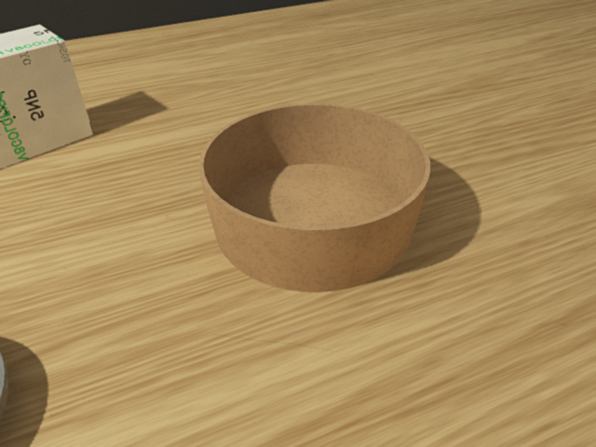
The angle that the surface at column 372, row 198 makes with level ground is 0°.
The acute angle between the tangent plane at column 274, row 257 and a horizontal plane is 85°.
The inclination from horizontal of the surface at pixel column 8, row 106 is 90°.
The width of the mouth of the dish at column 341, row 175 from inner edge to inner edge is 0.10 m.
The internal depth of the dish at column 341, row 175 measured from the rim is 0.04 m.
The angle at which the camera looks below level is 40°.
